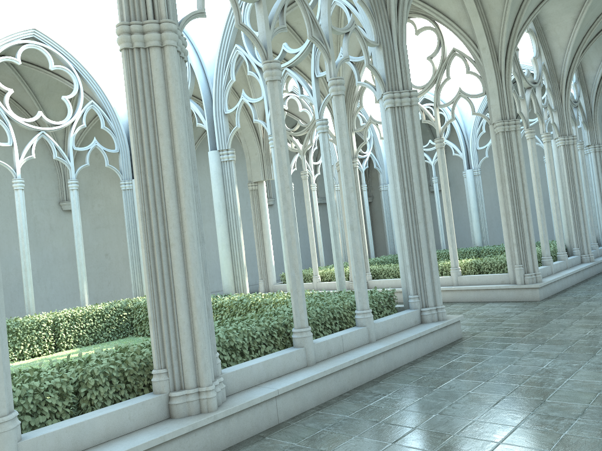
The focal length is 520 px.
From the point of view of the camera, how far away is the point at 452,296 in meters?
12.7

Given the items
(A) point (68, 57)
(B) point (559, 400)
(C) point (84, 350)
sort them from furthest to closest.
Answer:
(A) point (68, 57)
(C) point (84, 350)
(B) point (559, 400)

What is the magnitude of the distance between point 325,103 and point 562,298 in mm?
6734

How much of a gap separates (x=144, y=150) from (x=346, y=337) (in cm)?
353

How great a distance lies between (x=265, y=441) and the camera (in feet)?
16.0

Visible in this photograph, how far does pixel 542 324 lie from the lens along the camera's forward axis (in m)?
8.80

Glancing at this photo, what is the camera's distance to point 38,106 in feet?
51.8

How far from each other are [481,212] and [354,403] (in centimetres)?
1695

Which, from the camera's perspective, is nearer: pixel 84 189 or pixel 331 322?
pixel 331 322

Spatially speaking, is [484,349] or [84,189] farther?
[84,189]

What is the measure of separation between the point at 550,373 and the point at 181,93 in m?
5.10

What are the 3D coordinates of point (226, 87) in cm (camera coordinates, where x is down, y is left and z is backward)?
(-301, 162, -1132)

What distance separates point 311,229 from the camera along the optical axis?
633 inches

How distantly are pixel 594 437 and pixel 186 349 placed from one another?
3513 millimetres

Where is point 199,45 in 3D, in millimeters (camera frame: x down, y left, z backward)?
(-4219, 2388, -12206)

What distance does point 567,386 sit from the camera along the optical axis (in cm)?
546

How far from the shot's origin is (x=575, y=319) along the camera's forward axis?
8875mm

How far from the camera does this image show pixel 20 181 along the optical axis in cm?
1204

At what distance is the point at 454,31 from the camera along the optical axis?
12.1 m

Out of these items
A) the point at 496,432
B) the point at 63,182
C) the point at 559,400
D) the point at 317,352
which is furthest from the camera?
the point at 63,182

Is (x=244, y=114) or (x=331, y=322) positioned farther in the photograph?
(x=244, y=114)

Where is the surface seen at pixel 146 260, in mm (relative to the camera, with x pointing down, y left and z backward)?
(325, 1438, -4839)

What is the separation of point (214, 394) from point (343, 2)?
7141mm
